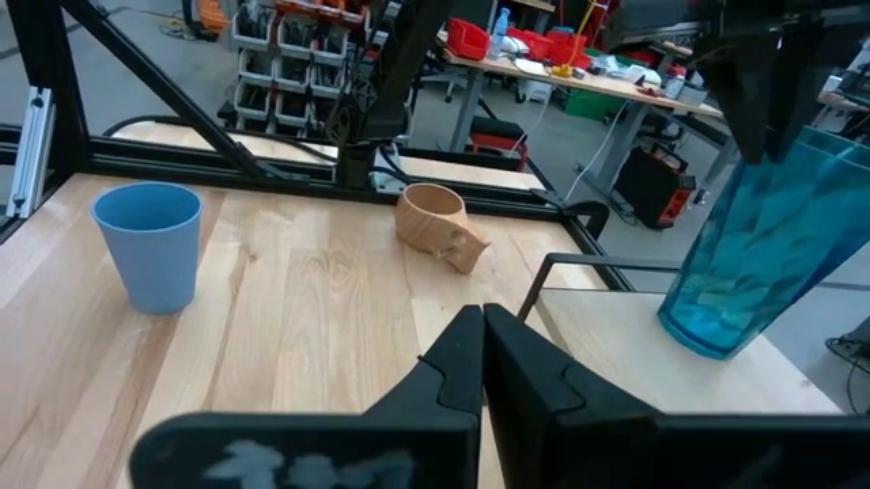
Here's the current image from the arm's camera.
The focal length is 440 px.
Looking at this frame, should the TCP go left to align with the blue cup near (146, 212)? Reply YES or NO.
YES
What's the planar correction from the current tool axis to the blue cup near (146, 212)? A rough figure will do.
You'd move 28 centimetres left and 6 centimetres down.
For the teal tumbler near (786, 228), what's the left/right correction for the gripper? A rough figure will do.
Should be 21 centimetres right.
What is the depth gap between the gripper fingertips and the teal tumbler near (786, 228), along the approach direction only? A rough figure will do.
Approx. 16 centimetres.
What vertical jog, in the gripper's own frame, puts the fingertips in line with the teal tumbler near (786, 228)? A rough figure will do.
The gripper should go 3 centimetres down.
